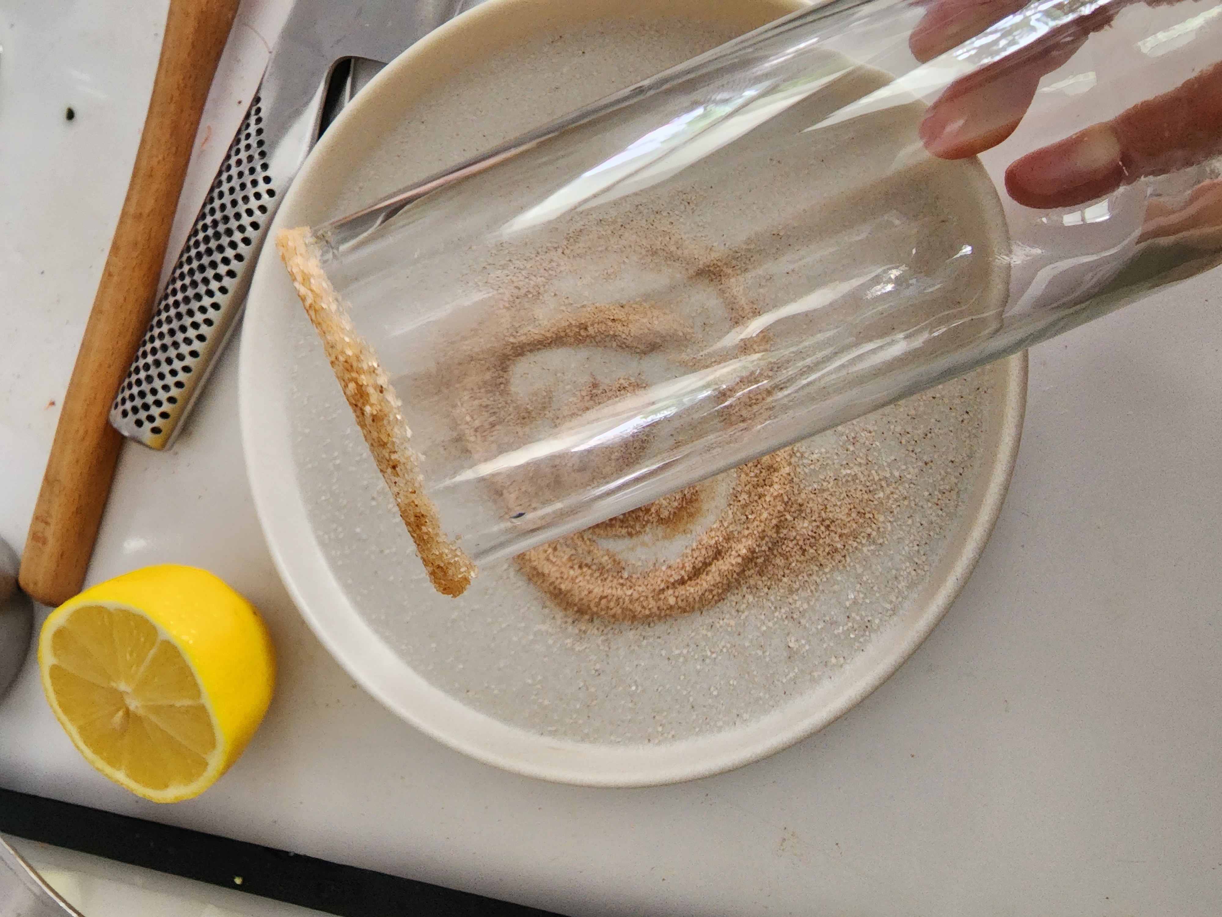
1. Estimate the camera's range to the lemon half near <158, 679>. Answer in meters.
0.237 m or so.
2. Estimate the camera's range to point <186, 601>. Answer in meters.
0.240 m or so.
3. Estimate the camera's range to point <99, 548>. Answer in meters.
0.276 m or so.
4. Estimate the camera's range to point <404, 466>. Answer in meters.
0.180 m or so.
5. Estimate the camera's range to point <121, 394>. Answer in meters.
0.262 m or so.
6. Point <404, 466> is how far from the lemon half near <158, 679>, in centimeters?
Around 10.4 cm, point to point.
